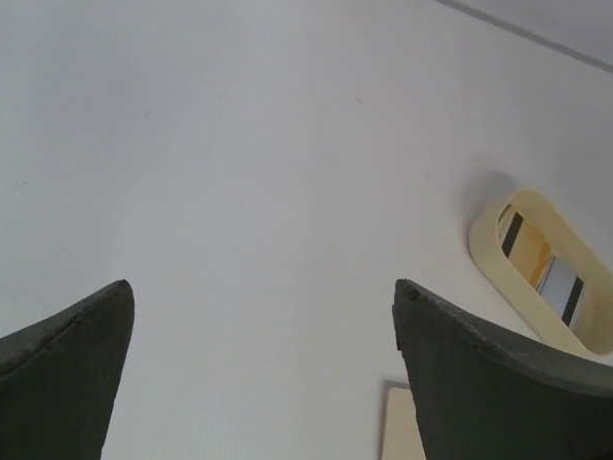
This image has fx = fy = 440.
Input: Estimate the camera's range to the surface at 472,154. (in cm)
Output: About 52.4 cm.
Input: depth of the surface at 406,38
(in cm)
Output: About 52.7 cm.
Input: Guess how far the surface at 561,265 is from the lens. (in cm)
Output: About 52.1 cm.
Input: What distance separates the surface at 192,89 from the camera (cm)?
Output: About 39.6 cm.
Input: Of the surface at 144,404 and the surface at 67,423, is the latter farther from the camera? Answer yes or no.
Output: No.
